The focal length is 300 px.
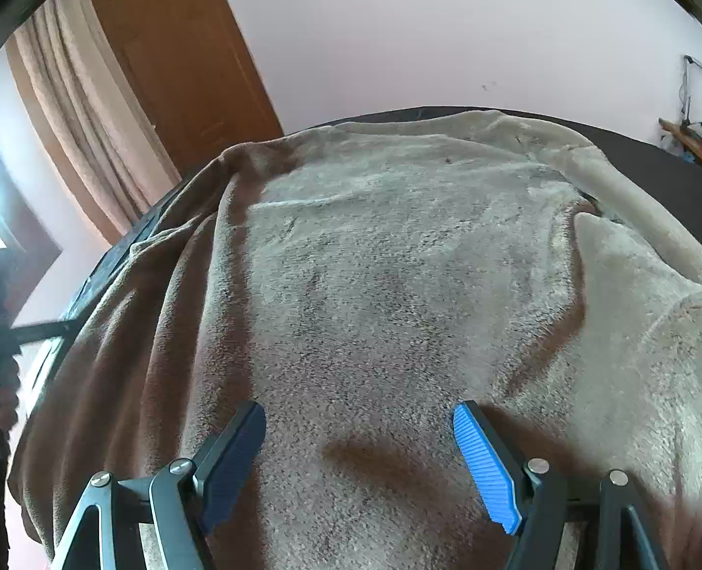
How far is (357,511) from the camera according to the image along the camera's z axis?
9.5cm

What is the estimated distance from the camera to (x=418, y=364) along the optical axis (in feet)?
0.454

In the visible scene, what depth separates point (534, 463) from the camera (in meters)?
0.066

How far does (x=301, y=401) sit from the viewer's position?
0.138 meters

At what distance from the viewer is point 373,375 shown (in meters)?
0.140

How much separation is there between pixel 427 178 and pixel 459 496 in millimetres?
248

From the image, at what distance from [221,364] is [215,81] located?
1.719 metres

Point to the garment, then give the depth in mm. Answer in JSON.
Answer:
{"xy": [404, 271], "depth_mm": 182}

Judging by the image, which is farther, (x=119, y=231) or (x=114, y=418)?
(x=119, y=231)

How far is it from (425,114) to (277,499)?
50.0 centimetres

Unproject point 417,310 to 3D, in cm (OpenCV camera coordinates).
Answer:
(3.6, 1.3, 16.0)

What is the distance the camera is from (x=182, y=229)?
27.7cm

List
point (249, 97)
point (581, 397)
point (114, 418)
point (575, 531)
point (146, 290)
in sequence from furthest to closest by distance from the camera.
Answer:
point (249, 97) > point (146, 290) > point (114, 418) > point (581, 397) > point (575, 531)

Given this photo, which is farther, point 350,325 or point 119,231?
point 119,231

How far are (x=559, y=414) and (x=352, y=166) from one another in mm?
301

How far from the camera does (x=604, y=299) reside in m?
0.125

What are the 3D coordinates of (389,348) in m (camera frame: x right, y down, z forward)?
(0.019, 0.032, 0.148)

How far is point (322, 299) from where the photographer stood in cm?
18.2
